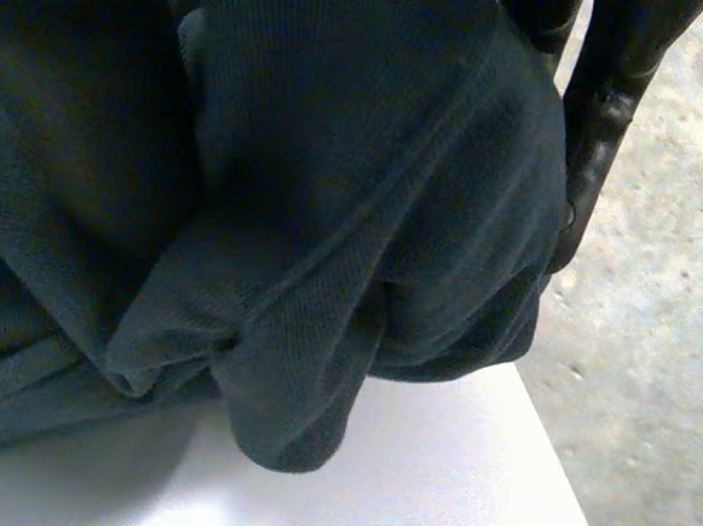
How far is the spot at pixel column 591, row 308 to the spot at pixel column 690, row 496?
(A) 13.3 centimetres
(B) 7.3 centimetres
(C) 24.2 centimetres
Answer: C
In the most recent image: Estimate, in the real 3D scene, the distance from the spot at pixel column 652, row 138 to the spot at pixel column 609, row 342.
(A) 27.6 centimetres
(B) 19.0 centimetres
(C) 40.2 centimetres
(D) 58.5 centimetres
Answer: B
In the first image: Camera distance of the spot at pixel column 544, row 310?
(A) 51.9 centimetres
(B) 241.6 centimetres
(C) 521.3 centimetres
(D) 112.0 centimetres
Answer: A
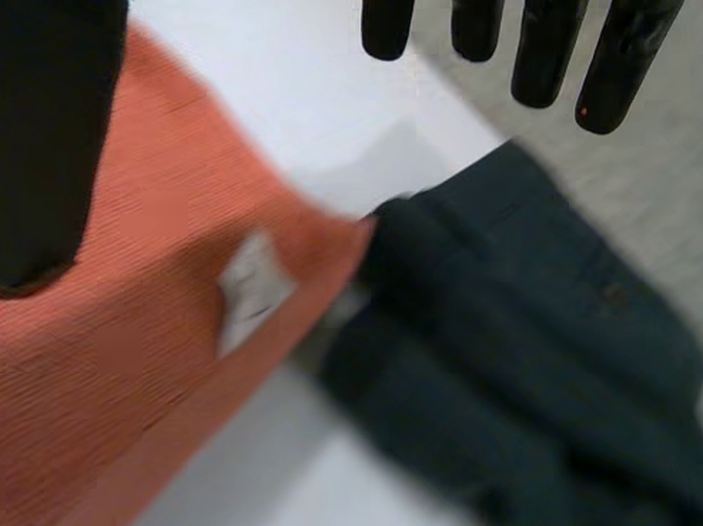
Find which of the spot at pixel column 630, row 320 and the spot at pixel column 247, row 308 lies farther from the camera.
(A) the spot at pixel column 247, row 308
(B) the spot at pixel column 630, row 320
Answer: B
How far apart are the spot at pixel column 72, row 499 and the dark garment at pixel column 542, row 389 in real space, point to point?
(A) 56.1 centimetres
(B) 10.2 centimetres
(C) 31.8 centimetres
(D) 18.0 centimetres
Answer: D
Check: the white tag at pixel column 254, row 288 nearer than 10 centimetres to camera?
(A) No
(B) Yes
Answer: A
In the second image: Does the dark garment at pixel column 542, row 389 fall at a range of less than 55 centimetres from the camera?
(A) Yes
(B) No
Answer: A
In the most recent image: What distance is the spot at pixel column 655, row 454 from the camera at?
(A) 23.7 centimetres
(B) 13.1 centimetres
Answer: A
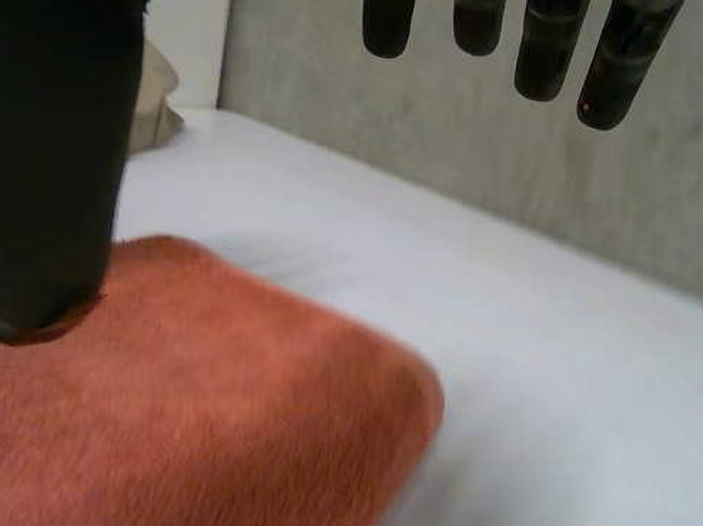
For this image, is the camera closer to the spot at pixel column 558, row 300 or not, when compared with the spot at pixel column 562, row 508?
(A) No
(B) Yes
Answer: A
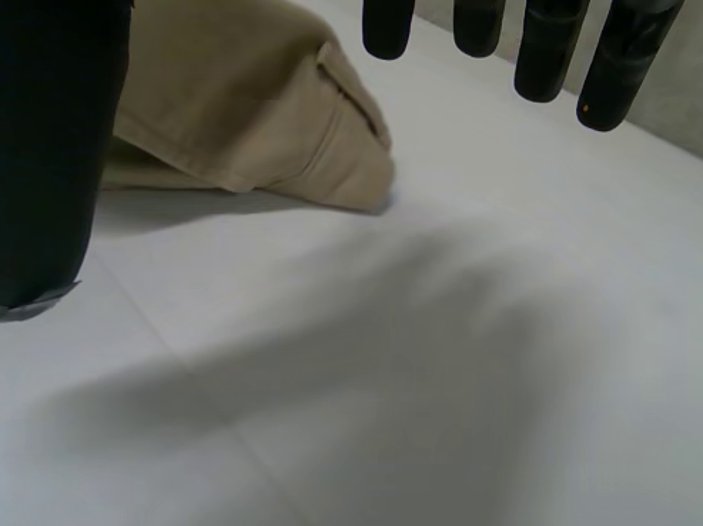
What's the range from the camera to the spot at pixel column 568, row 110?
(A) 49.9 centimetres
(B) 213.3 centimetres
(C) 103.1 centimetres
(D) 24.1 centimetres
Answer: A
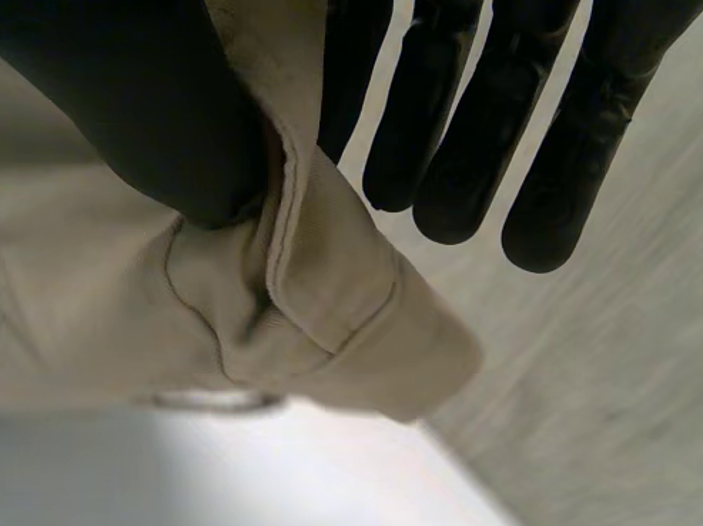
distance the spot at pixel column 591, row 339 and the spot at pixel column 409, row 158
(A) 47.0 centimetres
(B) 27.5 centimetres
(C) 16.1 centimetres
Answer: A
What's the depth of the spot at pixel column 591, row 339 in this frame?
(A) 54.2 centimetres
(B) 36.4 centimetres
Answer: A
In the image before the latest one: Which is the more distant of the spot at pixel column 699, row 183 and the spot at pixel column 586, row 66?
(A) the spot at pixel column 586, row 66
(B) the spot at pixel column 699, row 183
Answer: A
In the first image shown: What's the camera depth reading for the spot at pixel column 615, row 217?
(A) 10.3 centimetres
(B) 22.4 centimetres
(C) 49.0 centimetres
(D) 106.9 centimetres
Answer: C
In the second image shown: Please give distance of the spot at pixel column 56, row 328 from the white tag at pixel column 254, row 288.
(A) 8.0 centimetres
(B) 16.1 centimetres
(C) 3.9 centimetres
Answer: A
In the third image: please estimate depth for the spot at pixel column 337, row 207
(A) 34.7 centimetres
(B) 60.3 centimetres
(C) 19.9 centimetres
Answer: B
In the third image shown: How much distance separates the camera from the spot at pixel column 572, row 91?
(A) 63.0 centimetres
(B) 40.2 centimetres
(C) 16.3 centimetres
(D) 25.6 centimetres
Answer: A
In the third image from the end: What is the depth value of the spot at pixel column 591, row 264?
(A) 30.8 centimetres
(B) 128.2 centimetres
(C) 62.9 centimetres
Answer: C
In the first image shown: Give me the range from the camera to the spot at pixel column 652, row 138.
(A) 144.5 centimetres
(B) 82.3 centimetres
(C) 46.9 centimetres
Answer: C
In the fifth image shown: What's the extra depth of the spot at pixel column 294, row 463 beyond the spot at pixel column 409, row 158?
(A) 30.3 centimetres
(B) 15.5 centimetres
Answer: A
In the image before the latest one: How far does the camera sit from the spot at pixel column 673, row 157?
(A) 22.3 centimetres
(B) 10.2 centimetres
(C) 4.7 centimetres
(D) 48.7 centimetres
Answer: D
